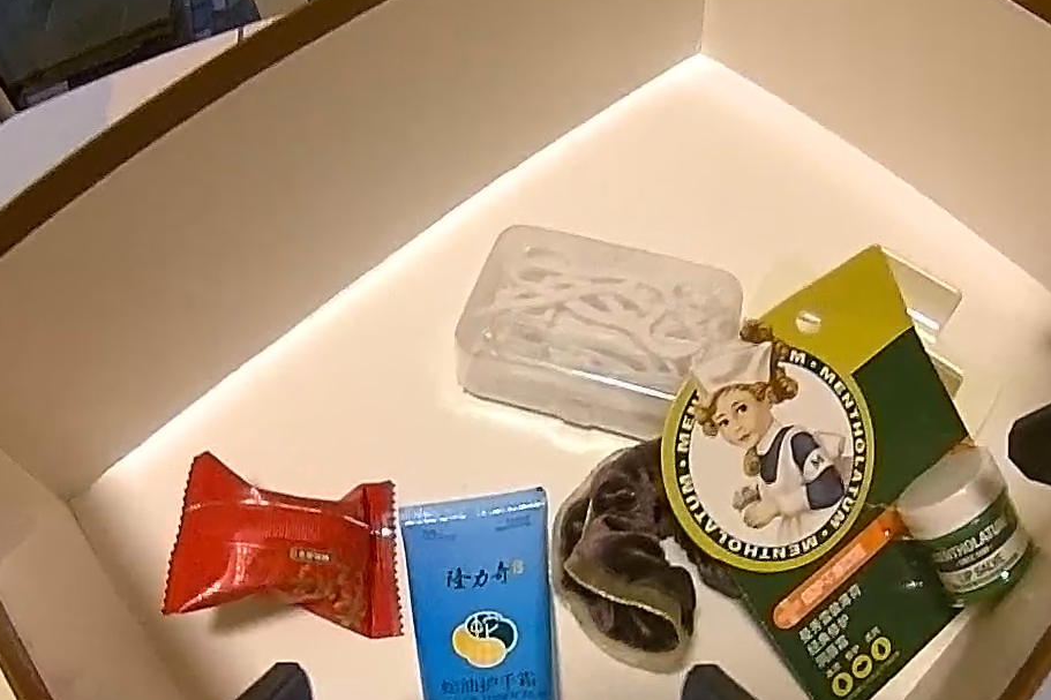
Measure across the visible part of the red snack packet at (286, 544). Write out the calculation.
True size ≈ 6.6 cm
Opposite edges: (177, 532), (397, 557)
Size in pixels = √((397 - 177)² + (557 - 532)²) = 221 px
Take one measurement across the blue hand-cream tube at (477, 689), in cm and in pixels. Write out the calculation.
True size ≈ 3.7 cm
Opposite edges: (422, 694), (558, 682)
Size in pixels = √((558 - 422)² + (694 - 682)²) = 137 px
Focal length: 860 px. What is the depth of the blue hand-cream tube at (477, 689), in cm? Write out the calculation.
Distance = focal length · true size / size in pixels = 860 · 3.7 / 137 = 23.2 cm
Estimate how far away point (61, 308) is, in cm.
22.2
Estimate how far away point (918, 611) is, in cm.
22.3
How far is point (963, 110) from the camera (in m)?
0.261
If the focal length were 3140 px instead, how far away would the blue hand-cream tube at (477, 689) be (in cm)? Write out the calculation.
Distance = focal length · true size / size in pixels = 3140 · 3.7 / 137 = 84.8 cm
